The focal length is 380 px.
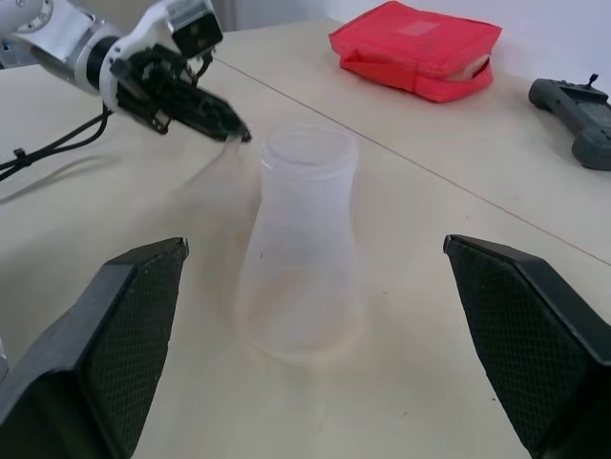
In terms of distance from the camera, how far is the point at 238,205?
341 mm

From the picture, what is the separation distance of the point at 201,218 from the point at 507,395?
28.6 cm

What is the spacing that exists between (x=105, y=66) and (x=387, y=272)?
269 mm

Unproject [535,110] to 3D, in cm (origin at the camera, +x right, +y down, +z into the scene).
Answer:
(34.4, -17.3, 54.1)

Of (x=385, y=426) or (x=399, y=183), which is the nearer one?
(x=385, y=426)

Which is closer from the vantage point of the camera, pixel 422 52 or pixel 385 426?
pixel 385 426

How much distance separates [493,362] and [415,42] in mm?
575

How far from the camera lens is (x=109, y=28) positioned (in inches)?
11.88

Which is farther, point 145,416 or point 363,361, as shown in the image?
point 363,361

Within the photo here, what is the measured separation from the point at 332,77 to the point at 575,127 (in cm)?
34.1

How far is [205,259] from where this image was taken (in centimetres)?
28.8

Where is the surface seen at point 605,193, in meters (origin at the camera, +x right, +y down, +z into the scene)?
(0.319, -0.037, 0.386)

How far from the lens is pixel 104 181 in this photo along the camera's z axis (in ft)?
1.174

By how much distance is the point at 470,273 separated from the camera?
0.292 ft

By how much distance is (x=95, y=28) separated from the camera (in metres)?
0.297

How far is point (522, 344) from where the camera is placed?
0.225 feet

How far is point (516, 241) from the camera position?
0.324 meters

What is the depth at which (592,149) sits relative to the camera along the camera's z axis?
0.410 meters

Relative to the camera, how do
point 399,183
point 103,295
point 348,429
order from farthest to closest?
1. point 399,183
2. point 348,429
3. point 103,295

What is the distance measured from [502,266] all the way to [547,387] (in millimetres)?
23

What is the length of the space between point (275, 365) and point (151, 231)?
0.160 metres

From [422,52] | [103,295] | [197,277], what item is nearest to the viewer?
[103,295]

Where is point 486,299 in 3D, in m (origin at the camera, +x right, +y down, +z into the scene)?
(0.041, 0.015, 0.081)
